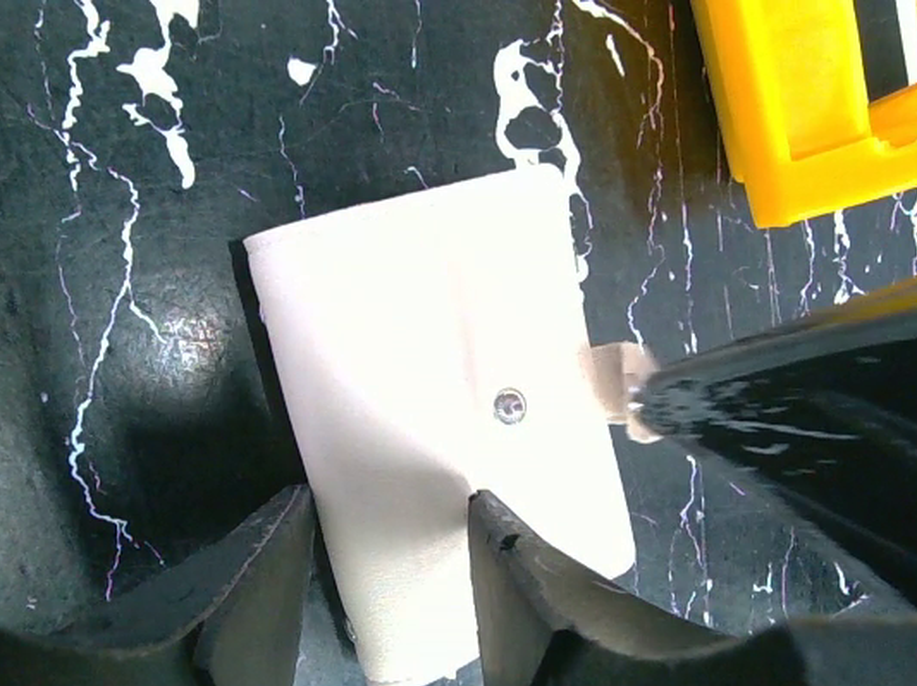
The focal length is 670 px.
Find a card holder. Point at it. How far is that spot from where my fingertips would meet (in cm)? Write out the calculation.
Where the fingertips would meet: at (386, 506), depth ≈ 14.9 cm
Card holder: at (427, 396), depth ≈ 14.5 cm
Forward = object depth - fingertip depth = 14.5 - 14.9 = -0.4 cm
Right of the fingertips ≈ 0.9 cm
Down from the fingertips ≈ -2.4 cm
Distance = sqrt(forward^2 + right^2 + down^2) = sqrt((-0.4)^2 + 0.9^2 + (-2.4)^2) = 2.6 cm
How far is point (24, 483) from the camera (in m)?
0.127
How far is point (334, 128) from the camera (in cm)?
14.7
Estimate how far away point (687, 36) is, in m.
0.191
